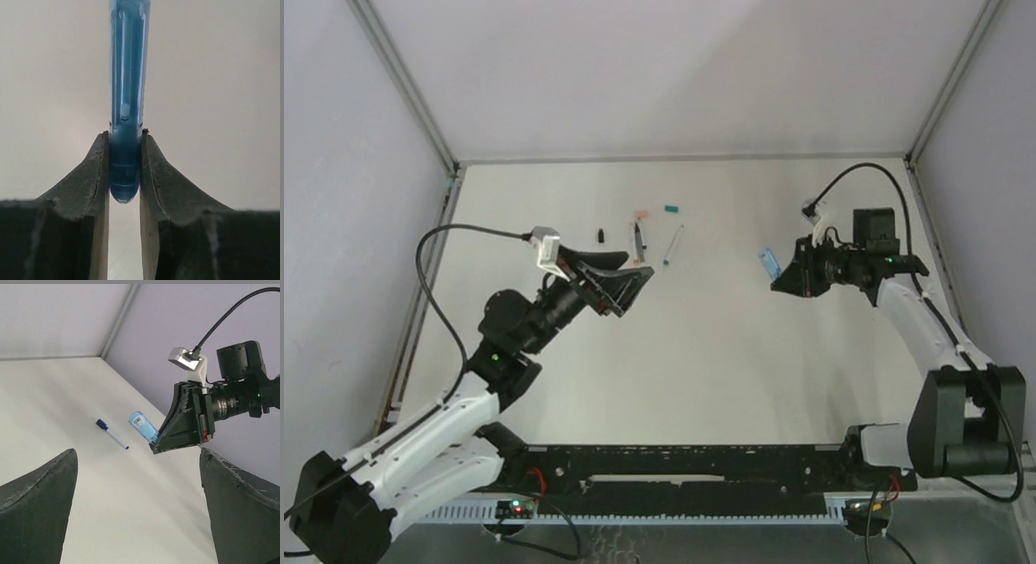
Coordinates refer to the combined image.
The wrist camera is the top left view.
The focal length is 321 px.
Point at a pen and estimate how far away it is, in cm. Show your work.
Position in the image: (129, 58)
Edges: (111, 96), (143, 96)
Size in the image = 143 - 111 = 32 px
Real size ≈ 1.1 cm
Depth = focal length × real size / size in the image = 321 × 1.1 / 32 = 11.0 cm
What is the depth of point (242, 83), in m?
0.258
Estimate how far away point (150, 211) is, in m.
0.075
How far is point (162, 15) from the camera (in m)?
0.291
